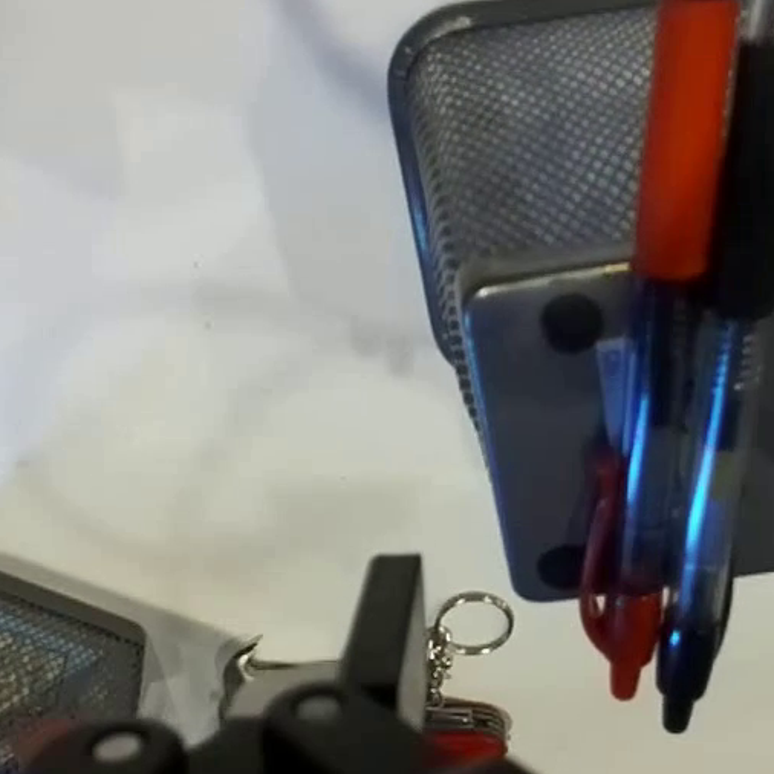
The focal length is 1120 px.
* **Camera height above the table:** 26.3 cm
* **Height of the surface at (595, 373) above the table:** 10.9 cm
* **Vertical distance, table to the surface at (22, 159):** 0.0 cm
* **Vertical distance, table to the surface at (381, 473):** 0.0 cm
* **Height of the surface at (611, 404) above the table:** 11.0 cm
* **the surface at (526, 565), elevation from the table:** 11.0 cm
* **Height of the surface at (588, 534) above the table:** 11.3 cm
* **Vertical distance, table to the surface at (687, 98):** 11.9 cm
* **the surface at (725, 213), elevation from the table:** 11.9 cm
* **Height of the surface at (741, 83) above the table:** 11.7 cm
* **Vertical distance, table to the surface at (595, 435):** 10.9 cm
